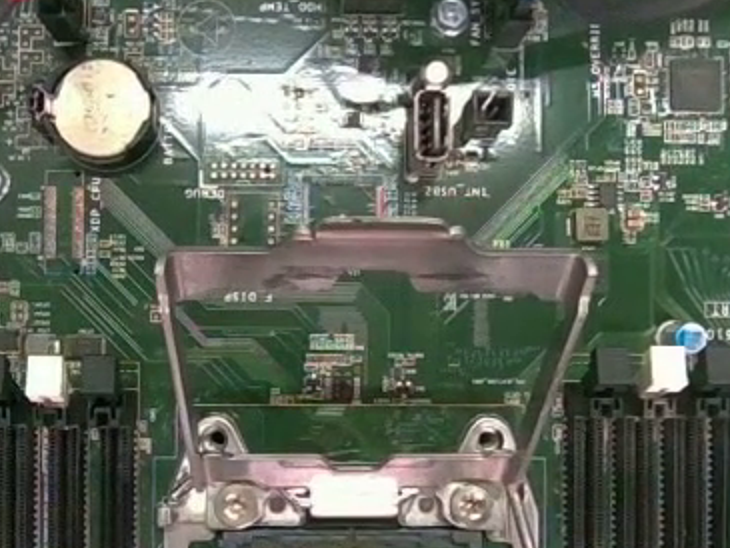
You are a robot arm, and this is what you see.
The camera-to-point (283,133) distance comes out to 0.167 metres.
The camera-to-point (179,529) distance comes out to 0.153 metres.
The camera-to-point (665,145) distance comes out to 0.174 metres.
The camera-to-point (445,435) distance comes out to 0.162 metres.
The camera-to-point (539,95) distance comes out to 0.173 metres.
